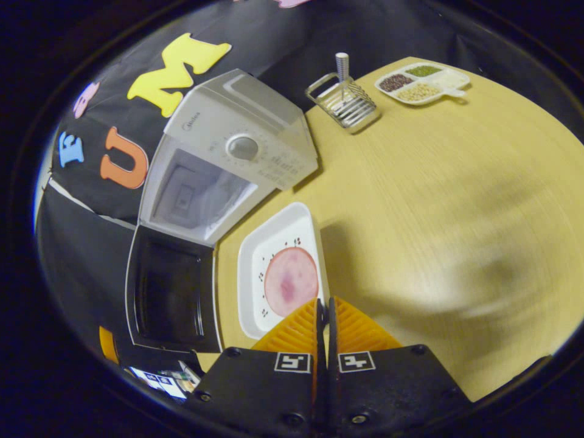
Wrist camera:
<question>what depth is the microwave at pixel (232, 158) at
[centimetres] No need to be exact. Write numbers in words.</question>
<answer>Twenty-six centimetres</answer>
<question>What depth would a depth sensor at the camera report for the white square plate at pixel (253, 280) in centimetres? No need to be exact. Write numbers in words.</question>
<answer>Twenty-five centimetres</answer>
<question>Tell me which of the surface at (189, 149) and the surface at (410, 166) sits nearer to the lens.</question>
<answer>The surface at (410, 166)</answer>
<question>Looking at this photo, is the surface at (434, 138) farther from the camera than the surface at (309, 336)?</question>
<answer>Yes</answer>
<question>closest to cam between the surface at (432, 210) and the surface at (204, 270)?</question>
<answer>The surface at (432, 210)</answer>
